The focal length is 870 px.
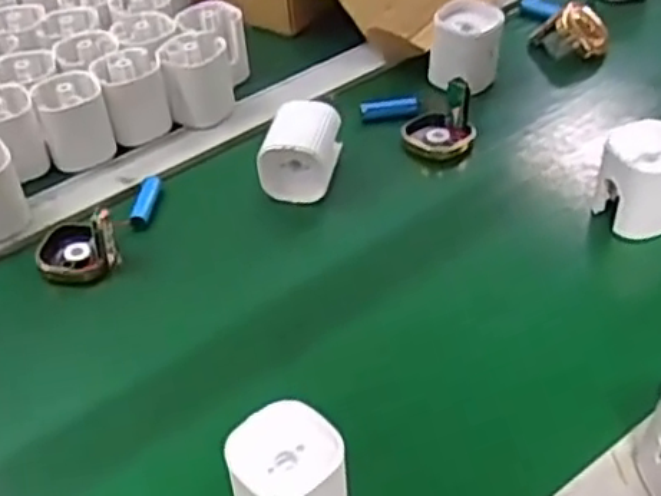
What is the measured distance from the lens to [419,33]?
2.792 feet

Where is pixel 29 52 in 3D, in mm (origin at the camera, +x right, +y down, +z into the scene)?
(-269, -175, 767)

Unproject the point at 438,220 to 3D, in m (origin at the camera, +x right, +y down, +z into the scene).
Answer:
(0.084, -0.022, 0.681)

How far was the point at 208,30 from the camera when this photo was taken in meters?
0.79

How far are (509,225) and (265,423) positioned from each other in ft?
0.98

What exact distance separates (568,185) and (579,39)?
0.21 meters

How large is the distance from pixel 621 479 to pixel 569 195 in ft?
0.83

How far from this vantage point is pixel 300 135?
0.68 metres

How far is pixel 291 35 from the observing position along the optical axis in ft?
2.92

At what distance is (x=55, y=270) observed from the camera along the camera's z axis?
63.9 cm

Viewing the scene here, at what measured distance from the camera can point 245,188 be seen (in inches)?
27.43

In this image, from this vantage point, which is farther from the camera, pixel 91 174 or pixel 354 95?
pixel 354 95

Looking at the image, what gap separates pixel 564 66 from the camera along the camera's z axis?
84.7 cm

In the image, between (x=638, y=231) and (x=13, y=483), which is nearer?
(x=13, y=483)

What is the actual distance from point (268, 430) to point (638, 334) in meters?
0.32

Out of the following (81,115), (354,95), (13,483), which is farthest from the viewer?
(354,95)

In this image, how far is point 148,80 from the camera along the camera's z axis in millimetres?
735

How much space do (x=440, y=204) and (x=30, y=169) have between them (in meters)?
0.34

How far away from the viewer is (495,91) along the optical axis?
0.81 metres

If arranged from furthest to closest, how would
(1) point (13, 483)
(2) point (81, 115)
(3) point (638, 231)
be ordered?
(2) point (81, 115) > (3) point (638, 231) > (1) point (13, 483)

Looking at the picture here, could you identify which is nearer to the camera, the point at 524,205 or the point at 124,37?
the point at 524,205

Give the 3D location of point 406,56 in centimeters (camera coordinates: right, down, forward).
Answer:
(7.1, -17.8, 81.3)

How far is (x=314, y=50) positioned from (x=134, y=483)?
50.1 cm
